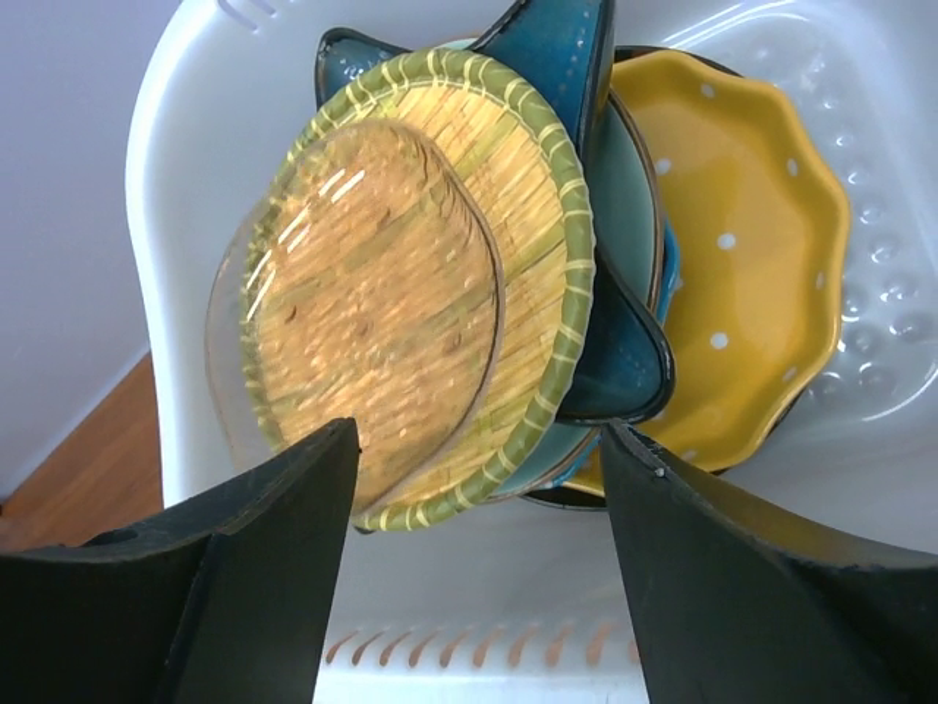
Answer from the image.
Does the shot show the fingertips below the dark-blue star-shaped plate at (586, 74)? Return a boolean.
true
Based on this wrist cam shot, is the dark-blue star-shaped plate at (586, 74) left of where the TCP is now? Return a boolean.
false
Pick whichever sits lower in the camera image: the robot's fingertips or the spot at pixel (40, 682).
the spot at pixel (40, 682)
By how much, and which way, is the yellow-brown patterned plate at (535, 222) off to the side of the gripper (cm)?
right by 1.9
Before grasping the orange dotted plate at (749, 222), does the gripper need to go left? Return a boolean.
false
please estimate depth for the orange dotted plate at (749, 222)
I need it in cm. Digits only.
23.3
